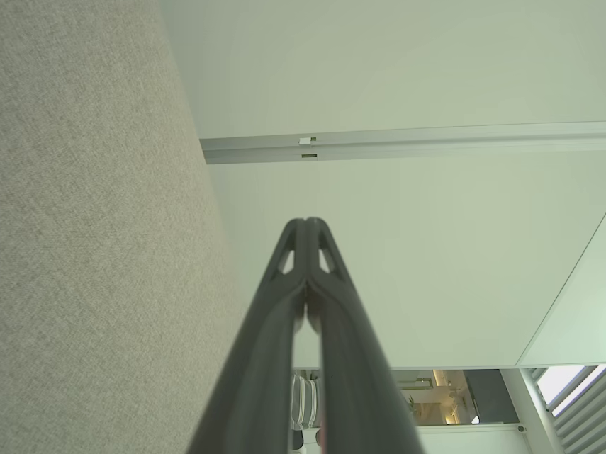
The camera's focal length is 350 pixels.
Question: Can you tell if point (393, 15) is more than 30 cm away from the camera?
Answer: yes

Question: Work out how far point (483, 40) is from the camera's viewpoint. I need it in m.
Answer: 0.595 m

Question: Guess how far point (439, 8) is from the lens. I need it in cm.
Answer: 56.2 cm

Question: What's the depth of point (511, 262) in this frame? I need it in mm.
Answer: 1025 mm

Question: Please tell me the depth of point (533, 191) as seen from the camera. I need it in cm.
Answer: 84.9 cm

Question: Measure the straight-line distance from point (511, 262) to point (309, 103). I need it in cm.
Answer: 77.2 cm

